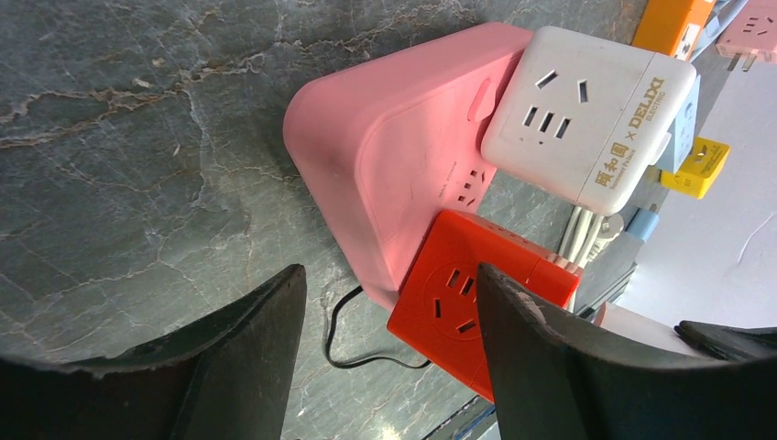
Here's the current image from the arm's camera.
Question: Mirror this picture across its vertical midline: is the plug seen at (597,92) now right or left of centre?
Answer: Left.

Question: Where, right or left, would the pale blue power strip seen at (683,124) be in a top-bottom flipped copy of the picture?
Answer: Right.

Question: If you faced the camera, which of your ears, left or right, would be farther from the plug?
Answer: Right.

Question: If this image were spun half a turn, would the gripper appear left of the pale blue power strip?
Answer: No.

Question: Dragging both straight at the camera, does the pale blue power strip reach it before the plug?
Answer: No.

